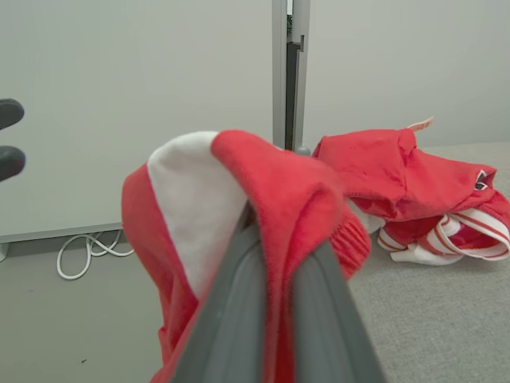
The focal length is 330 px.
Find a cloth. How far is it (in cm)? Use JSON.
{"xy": [425, 193], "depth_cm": 25.9}
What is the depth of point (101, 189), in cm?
76.2
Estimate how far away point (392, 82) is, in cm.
78.1
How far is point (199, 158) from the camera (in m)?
0.101
